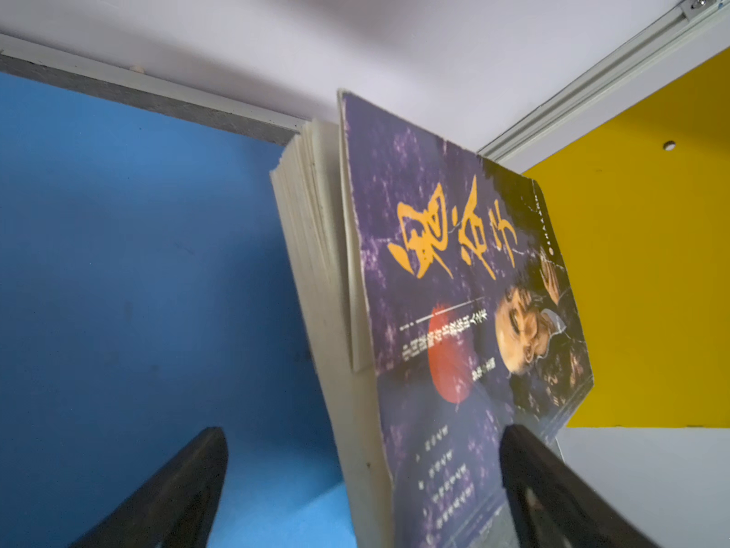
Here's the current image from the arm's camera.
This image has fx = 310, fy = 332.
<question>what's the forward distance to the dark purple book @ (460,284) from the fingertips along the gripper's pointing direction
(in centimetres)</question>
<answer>Close to 5.0 centimetres.</answer>
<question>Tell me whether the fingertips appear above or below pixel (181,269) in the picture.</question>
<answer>In the picture, the fingertips are below pixel (181,269).</answer>
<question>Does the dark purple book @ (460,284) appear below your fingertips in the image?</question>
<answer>No.</answer>
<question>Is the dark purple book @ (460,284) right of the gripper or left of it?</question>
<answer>For the dark purple book @ (460,284), it's right.</answer>
